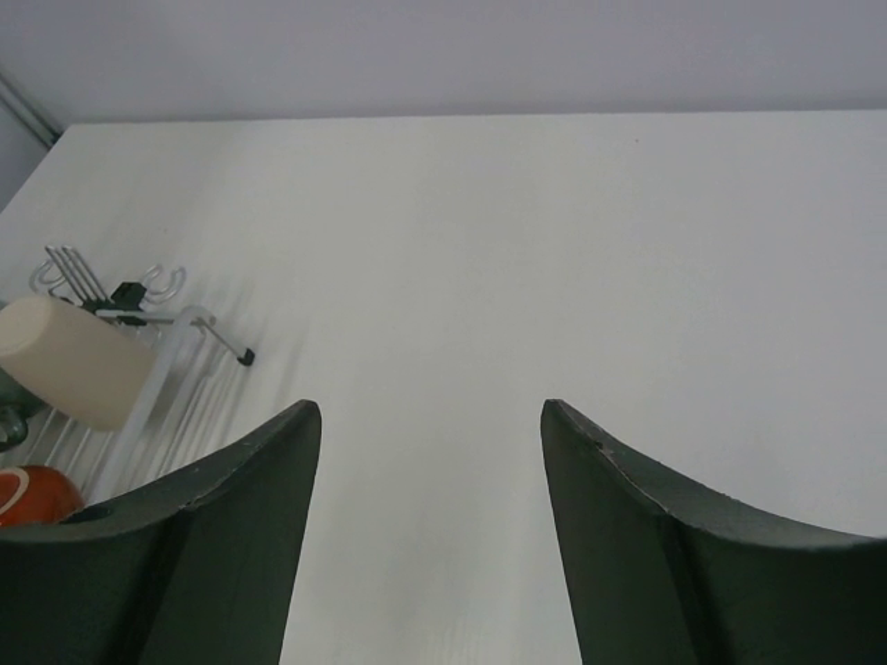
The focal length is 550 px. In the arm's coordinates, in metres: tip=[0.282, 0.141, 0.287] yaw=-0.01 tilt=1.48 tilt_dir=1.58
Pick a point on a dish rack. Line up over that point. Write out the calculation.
Dish rack: at (201, 360)
Spot straight below the gripper: (508, 589)
Offset right in the image ≈ -0.279 m
Offset up in the image ≈ 0.207 m
Image right, in the arm's axes = (cos(yaw), sin(yaw)) = (cos(-0.01), sin(-0.01)) = (1.000, -0.010)
Image up, in the arm's axes = (-sin(yaw), cos(yaw)) = (0.010, 1.000)
Move = offset right * image right + offset up * image up = -0.279 * (1.000, -0.010) + 0.207 * (0.010, 1.000) = (-0.277, 0.210) m
New position = tip + move = (0.282, 0.141) + (-0.277, 0.210) = (0.005, 0.351) m
Distance to move = sqrt((-0.277)^2 + 0.210^2) = 0.348 m
Lined up already (within 0.02 m)? 0.348 >= 0.02, so no
